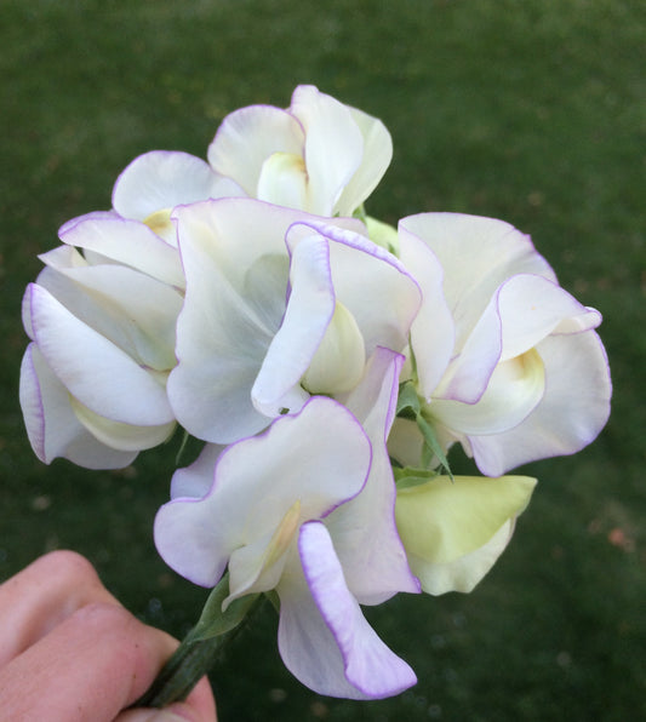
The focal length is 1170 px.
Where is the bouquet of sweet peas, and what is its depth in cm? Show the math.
Pixel: (307, 382)
Edges: (113, 202), (501, 551)
Size in the image = sqrt((501 - 113)^2 + (551 - 202)^2) = 522 px
Physical size: about 10.1 cm
Distance from the camera = focal length * physical size / size in the image = 1170 * 10.1 / 522 = 22.6 cm
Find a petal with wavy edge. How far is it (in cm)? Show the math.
Pixel: (377, 498)
Edges: (370, 602), (379, 348)
Size in the image = sqrt((379 - 370)^2 + (602 - 348)^2) = 254 px
Physical size: about 4.7 cm
Distance from the camera = focal length * physical size / size in the image = 1170 * 4.7 / 254 = 21.6 cm
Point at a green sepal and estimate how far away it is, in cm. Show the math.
Pixel: (219, 617)
Edges: (194, 640), (249, 594)
Size in the image = sqrt((249 - 194)^2 + (640 - 594)^2) = 72 px
Physical size: about 1.4 cm
Distance from the camera = focal length * physical size / size in the image = 1170 * 1.4 / 72 = 22.8 cm
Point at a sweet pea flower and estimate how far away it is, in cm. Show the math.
Pixel: (306, 533)
Edges: (291, 414), (332, 695)
Size in the image = sqrt((332 - 291)^2 + (695 - 414)^2) = 284 px
Physical size: about 5.2 cm
Distance from the camera = focal length * physical size / size in the image = 1170 * 5.2 / 284 = 21.4 cm
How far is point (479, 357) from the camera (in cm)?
22.2
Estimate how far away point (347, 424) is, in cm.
20.7
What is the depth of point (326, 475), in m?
0.21
